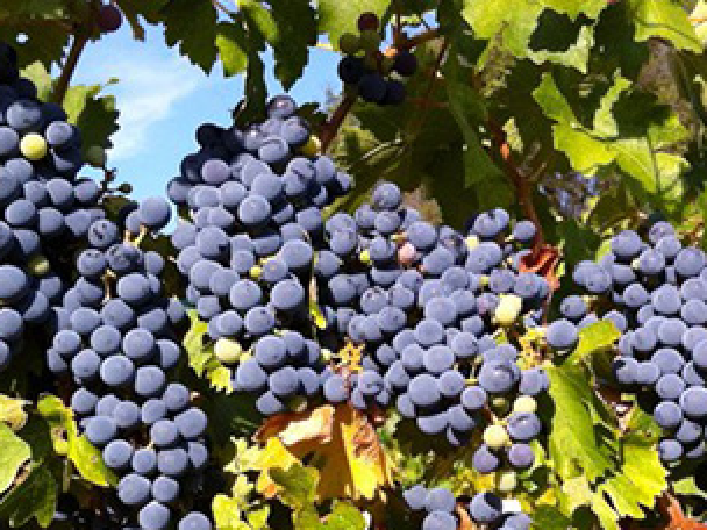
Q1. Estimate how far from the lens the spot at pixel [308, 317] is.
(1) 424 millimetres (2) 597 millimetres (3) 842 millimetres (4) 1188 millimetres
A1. (3) 842 millimetres

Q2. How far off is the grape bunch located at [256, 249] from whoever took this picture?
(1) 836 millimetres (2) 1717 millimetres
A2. (1) 836 millimetres

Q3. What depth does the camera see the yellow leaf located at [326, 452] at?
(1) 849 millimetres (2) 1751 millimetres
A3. (1) 849 millimetres

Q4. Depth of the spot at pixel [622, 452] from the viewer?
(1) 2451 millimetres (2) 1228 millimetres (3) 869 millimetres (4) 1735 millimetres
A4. (3) 869 millimetres

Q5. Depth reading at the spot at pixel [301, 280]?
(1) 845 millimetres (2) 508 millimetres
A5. (1) 845 millimetres

